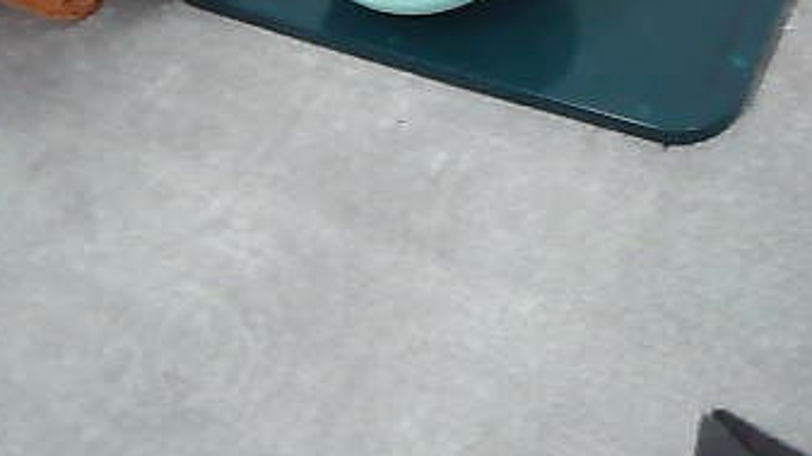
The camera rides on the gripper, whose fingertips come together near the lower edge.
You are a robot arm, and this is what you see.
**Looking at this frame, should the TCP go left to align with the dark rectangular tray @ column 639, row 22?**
no

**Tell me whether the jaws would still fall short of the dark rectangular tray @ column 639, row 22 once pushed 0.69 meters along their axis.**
no

